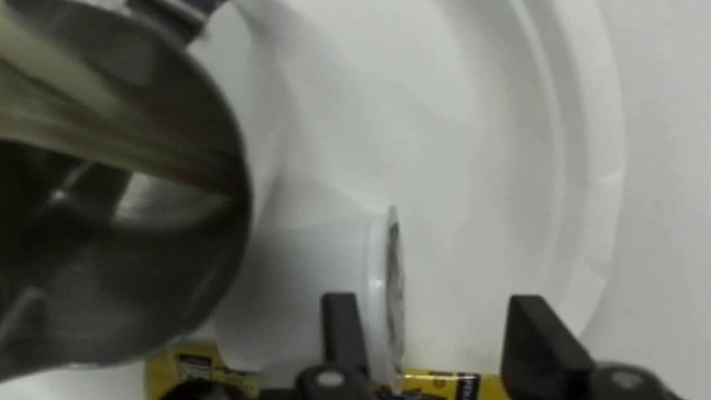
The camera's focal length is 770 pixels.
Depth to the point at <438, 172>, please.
22.1 cm
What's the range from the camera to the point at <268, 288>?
19.5 cm
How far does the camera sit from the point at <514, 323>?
16.8 cm
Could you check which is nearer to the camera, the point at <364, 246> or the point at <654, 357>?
the point at <364, 246>
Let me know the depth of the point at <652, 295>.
23.8 cm
